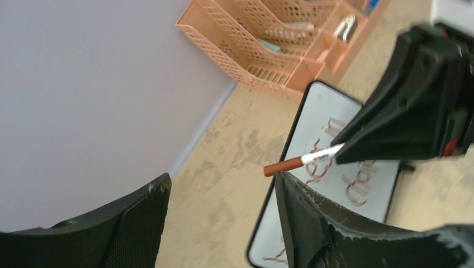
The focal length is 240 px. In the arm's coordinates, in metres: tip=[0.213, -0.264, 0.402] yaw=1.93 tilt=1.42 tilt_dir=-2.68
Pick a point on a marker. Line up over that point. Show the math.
Marker: pixel (314, 157)
Going straight down, the gripper lands at: (365, 246)
Gap right in the picture ≈ 0.022 m, after correcting for the viewing angle (in raw pixels, the point is left of the landing spot)
Gap up in the picture ≈ 0.051 m
Picture right, in the arm's axes = (cos(yaw), sin(yaw)) = (cos(1.93), sin(1.93)) = (-0.352, 0.936)
Picture up, in the arm's axes = (-sin(yaw), cos(yaw)) = (-0.936, -0.352)
Move = gap right * picture right + gap up * picture up = 0.022 * (-0.352, 0.936) + 0.051 * (-0.936, -0.352) = (-0.055, 0.003) m
Target = tip + move = (0.213, -0.264) + (-0.055, 0.003) = (0.158, -0.261) m
Distance to move = sqrt((-0.055)^2 + 0.003^2) = 0.055 m
Lined up already (within 0.02 m)? 0.055 >= 0.02, so no
